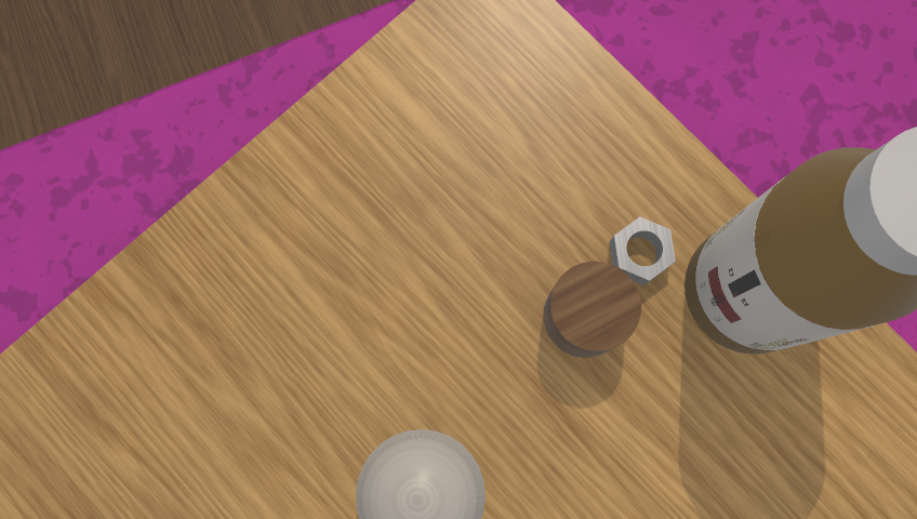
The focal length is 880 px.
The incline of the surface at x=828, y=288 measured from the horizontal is 69°.
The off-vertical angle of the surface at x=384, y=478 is 54°.
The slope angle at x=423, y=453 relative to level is 41°.
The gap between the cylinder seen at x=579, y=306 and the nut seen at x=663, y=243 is 4 mm.
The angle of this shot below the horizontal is 79°.
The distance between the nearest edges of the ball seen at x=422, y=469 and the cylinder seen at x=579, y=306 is 46 mm.
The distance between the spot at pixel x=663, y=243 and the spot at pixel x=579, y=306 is 42 mm.
